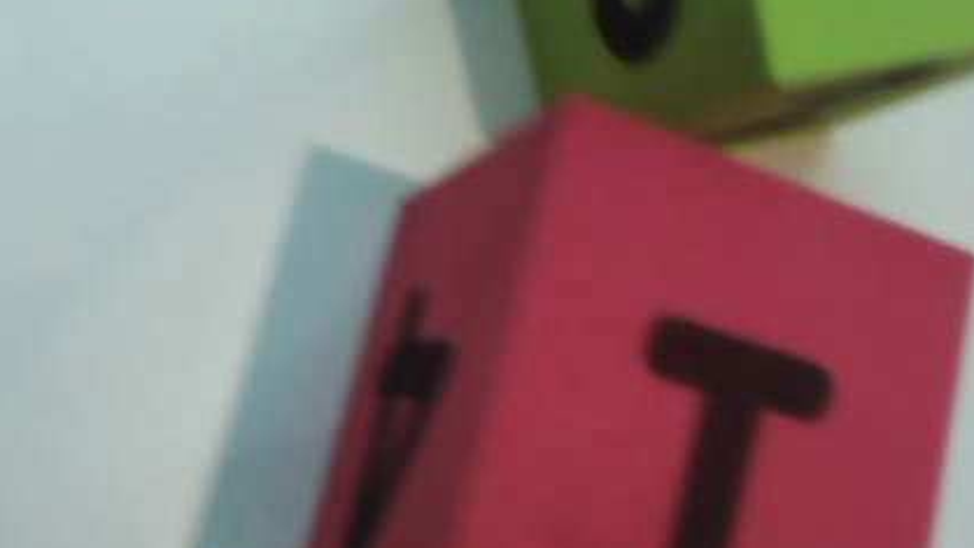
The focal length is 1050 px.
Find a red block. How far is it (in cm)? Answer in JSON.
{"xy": [634, 472], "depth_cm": 9.1}
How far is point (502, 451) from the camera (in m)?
0.09
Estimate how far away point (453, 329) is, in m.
0.10
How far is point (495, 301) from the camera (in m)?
0.09
